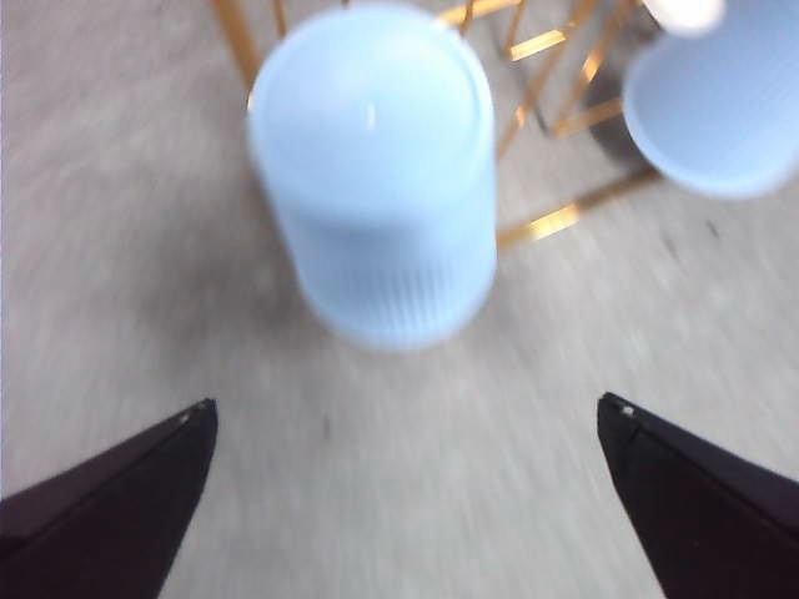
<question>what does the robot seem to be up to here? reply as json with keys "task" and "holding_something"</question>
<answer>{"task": "possibly handling the cups on or near a wire rack", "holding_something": false}</answer>
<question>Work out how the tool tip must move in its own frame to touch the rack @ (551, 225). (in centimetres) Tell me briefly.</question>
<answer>Move the gripper 7.2 centimetres right, 0.7 centimetres up and 16.9 centimetres forward.</answer>
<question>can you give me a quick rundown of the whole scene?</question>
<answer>two light blue, cup-like objects sit by a shiny gold wire frame on a plain grey surface, with part of something white at the top right. the dark tips of an open gripper poke in from the lower left and right. the picture is a bit blurry.</answer>
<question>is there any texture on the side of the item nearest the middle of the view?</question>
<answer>yes, there are fine vertical ridges along the lower part of its side.</answer>
